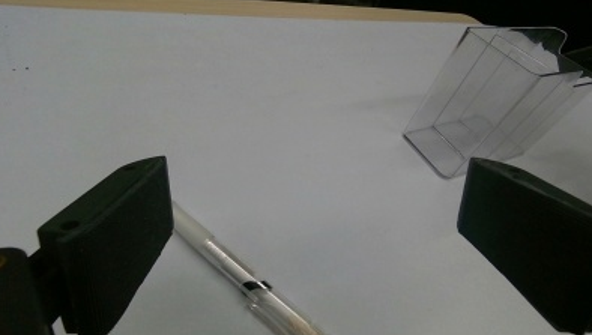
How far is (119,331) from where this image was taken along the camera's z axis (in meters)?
0.148

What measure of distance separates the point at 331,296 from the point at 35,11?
1.205ft

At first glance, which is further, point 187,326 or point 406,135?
point 406,135

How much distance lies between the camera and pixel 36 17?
0.983 ft

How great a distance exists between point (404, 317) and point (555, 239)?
0.432 ft

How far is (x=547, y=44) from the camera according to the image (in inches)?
10.84

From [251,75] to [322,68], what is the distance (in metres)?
0.081

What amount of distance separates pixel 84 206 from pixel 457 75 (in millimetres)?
249

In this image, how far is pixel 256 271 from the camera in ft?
0.597

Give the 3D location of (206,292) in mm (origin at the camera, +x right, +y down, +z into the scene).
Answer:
(-46, 65, 168)

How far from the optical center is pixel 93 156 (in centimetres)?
20.9

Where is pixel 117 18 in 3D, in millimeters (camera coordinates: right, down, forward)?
(-180, -151, 327)

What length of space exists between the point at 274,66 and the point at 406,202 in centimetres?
18.4

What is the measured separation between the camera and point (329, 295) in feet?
0.598

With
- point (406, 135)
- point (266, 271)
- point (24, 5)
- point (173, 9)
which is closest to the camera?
point (266, 271)

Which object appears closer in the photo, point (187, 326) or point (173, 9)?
point (187, 326)

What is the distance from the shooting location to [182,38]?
1.072 ft

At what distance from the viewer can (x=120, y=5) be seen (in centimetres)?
38.2

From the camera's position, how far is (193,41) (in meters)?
0.327

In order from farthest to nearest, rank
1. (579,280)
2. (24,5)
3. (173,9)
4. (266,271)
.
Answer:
(173,9), (24,5), (266,271), (579,280)

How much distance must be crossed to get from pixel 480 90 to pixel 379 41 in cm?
22.3

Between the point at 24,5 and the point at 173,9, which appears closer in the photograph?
the point at 24,5

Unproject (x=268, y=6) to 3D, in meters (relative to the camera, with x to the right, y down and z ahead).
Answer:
(-0.040, -0.232, 0.469)
